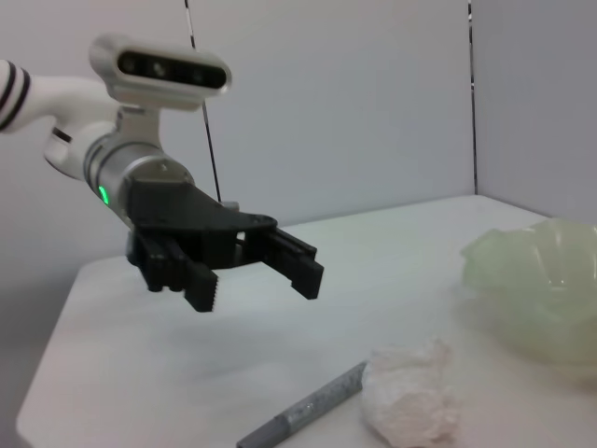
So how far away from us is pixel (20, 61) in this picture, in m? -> The estimated depth of pixel (20, 61) from the camera is 0.724 m.
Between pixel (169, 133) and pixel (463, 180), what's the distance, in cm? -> A string stretched from pixel (169, 133) to pixel (463, 180) would measure 45.6 cm.
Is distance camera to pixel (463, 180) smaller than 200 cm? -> Yes.
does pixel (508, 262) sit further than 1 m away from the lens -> No.
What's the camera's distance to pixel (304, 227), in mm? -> The distance from the camera to pixel (304, 227) is 804 mm.
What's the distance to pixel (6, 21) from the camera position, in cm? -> Pixel (6, 21) sits 70.9 cm from the camera.
